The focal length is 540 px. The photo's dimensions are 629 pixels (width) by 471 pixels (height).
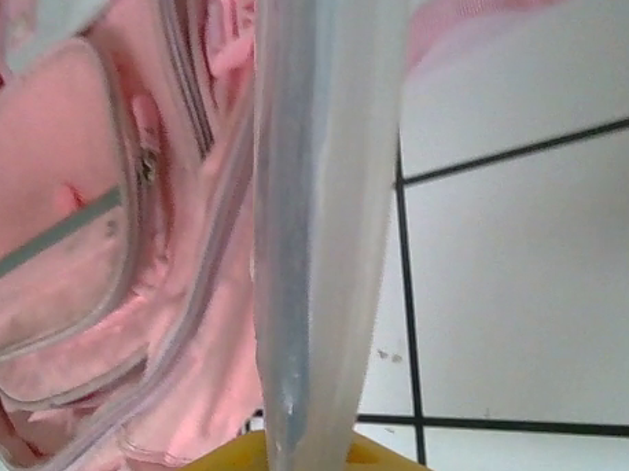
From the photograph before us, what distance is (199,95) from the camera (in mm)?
242

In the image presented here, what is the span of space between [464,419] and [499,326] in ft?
0.13

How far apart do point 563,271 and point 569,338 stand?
23mm

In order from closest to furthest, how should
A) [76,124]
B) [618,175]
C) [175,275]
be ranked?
[618,175], [175,275], [76,124]

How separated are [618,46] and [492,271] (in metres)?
0.09

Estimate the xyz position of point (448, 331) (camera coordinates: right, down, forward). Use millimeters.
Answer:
(53, 38, 217)

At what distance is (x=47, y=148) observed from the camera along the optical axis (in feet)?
0.94

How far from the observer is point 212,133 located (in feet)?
0.77

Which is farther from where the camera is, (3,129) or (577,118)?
(3,129)

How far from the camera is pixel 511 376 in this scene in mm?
199

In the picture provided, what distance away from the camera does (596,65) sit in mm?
197

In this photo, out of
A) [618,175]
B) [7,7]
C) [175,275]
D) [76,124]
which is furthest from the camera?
[7,7]

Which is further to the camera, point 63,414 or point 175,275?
point 63,414

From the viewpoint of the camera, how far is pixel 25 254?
0.926 ft

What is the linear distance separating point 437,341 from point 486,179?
0.07 metres

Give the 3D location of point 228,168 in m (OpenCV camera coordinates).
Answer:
(-0.035, -0.027, 0.222)

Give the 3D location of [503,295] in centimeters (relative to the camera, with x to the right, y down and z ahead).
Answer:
(7.0, 2.3, 20.5)

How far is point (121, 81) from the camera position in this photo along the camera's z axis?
258mm

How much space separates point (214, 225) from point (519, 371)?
0.13m

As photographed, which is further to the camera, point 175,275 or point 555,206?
point 175,275

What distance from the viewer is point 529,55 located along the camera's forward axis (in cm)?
21.2

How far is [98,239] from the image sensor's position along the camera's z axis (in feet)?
0.81

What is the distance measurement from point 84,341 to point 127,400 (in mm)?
42
